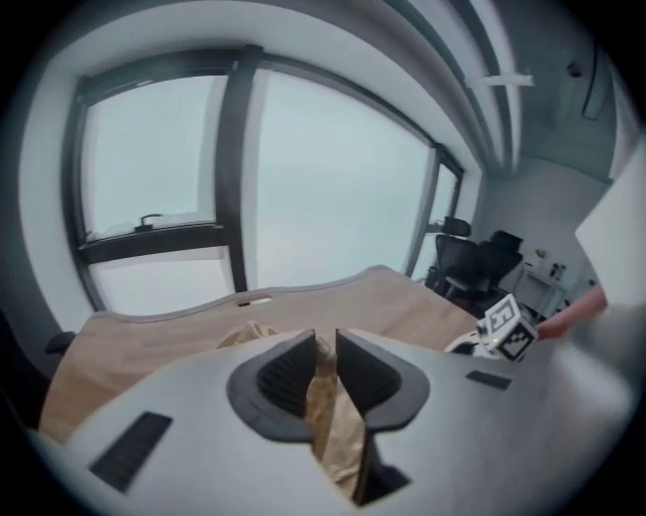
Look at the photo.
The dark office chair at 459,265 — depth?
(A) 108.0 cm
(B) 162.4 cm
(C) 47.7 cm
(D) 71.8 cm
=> A
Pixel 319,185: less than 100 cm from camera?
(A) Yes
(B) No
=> A
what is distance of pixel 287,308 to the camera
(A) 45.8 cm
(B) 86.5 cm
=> A
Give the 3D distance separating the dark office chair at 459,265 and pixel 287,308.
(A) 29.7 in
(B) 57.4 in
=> B
